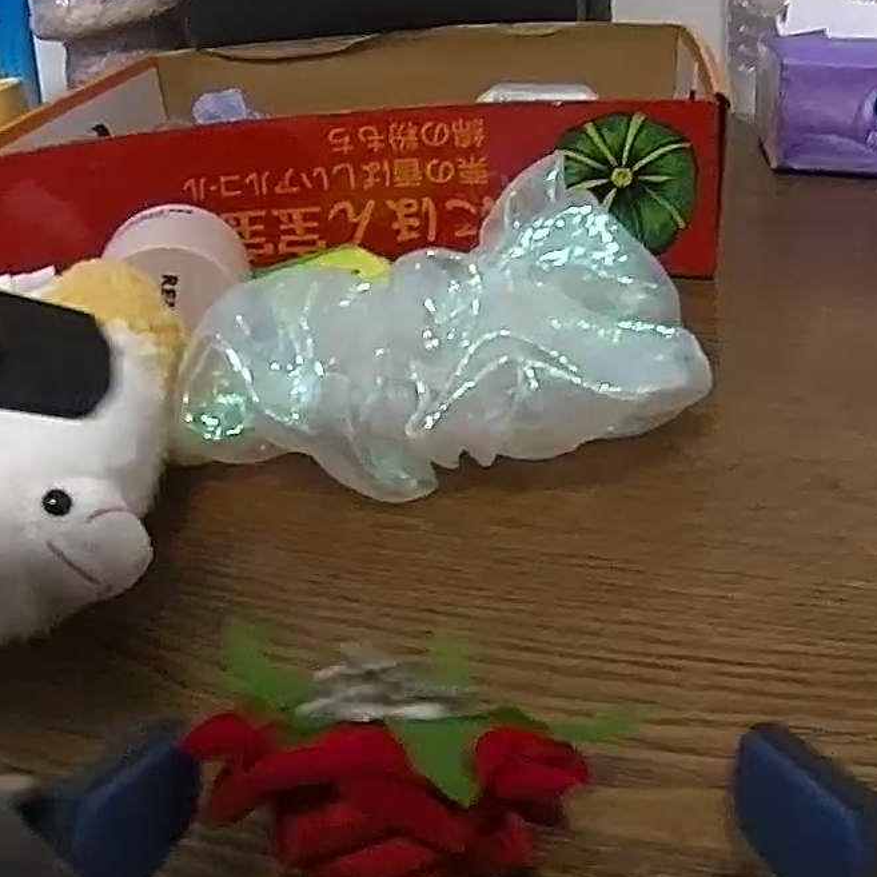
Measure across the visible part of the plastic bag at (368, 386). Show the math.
True span: about 13.8 cm
Edges: (187, 460), (661, 269)
Apparent span = sqrt((661 - 187)^2 + (460 - 269)^2) = 511 px
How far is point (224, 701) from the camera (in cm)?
20.4
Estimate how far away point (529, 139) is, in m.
0.348
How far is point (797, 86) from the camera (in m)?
0.467
